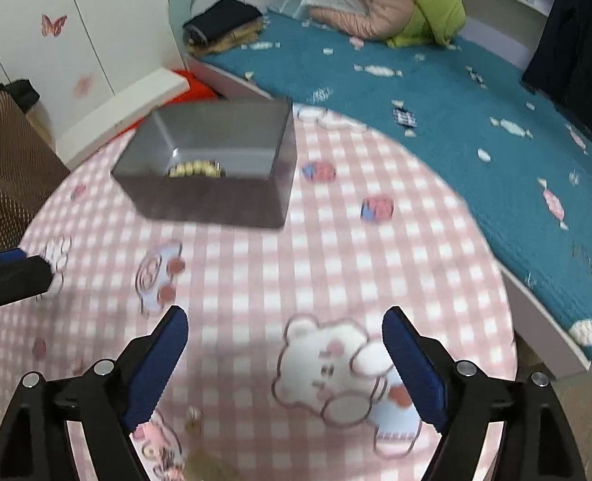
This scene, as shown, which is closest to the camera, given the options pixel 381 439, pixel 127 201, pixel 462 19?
pixel 381 439

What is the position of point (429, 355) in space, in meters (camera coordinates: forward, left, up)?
(0.078, -0.042, -0.036)

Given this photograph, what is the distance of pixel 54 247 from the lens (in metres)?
0.247

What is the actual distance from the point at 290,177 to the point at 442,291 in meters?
0.157

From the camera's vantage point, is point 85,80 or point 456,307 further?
point 85,80

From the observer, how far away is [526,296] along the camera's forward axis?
0.473m

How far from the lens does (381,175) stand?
0.852ft

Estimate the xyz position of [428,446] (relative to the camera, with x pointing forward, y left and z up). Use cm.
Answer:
(14.7, -9.4, -14.4)

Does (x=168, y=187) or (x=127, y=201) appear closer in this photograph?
(x=168, y=187)

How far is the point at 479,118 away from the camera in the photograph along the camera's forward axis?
708 millimetres

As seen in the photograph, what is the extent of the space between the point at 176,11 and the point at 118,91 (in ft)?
1.524

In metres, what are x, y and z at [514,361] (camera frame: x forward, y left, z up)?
(0.165, -0.176, -0.097)

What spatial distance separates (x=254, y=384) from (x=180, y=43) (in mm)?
1440

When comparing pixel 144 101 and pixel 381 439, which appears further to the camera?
pixel 144 101

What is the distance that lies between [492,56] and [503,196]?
1.023 meters

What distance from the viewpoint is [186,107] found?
237 mm

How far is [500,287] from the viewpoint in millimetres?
196

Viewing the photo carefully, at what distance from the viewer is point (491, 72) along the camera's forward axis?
2.865 feet

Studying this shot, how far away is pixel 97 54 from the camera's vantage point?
81.3cm

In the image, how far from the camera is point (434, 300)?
0.653 feet

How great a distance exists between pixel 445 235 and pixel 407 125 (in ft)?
1.922

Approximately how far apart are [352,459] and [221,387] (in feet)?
0.346

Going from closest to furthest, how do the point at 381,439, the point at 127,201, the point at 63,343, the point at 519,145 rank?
1. the point at 381,439
2. the point at 63,343
3. the point at 127,201
4. the point at 519,145
